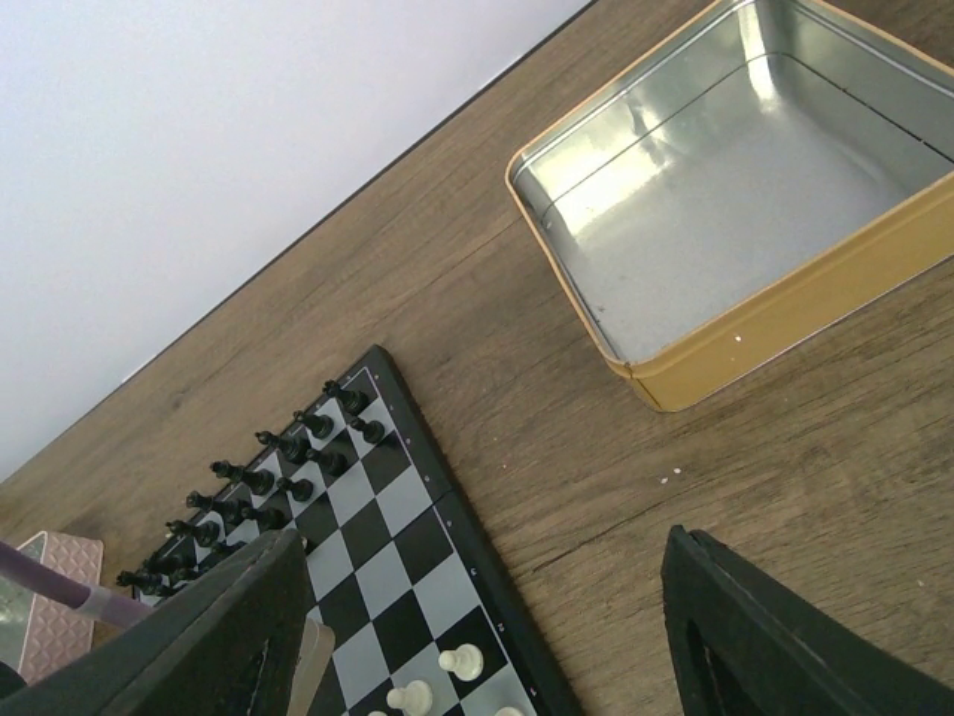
> I need the approach-axis distance from the fingertips to the white pawn at <465, 663>. [m]
0.117 meters
> Is the yellow-sided metal tray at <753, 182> located on the left relative to the gripper in this image? Return a boolean.
False
> Does the TCP fall short of the yellow-sided metal tray after 0.4 meters along its heading? Return a boolean.
False
> Shift needed to aim at the white pawn at <465, 663>, excluding any forward motion? [m]
0.007 meters left, 0.177 meters down
> How far past the fingertips, in the pointing direction, is the board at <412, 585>? [m]
0.163 meters
> Along the gripper's own up/down axis, how far is the yellow-sided metal tray from the gripper's pointing line? [m]
0.022 meters up
> what's the in-plane offset to the board from the tool tip's line
[m]
0.038 meters left, 0.176 meters down
